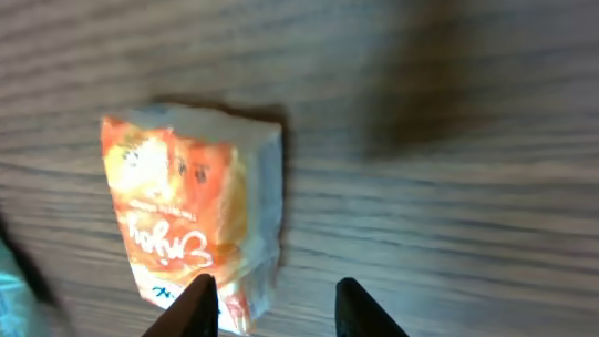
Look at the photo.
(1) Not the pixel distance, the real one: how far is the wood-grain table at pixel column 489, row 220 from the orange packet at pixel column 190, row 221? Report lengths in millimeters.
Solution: 93 millimeters.
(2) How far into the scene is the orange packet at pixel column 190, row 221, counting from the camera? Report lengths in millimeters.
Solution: 103 millimeters.
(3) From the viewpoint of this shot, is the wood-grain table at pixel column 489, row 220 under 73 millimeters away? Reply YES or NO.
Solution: NO.
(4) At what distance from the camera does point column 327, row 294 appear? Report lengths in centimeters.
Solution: 14.7 centimeters.
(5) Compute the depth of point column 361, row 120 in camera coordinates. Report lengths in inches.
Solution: 4.4 inches.
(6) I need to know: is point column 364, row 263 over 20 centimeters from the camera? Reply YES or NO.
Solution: NO.
